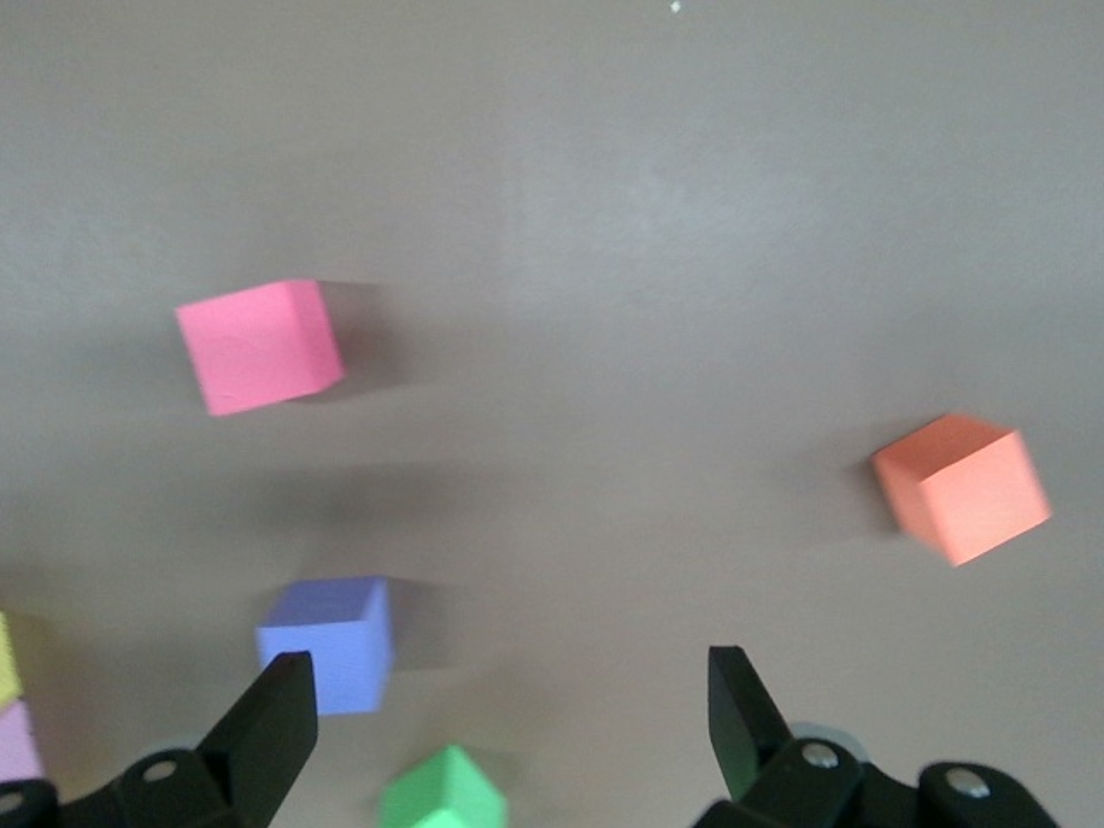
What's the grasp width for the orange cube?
approximately 3.6 inches
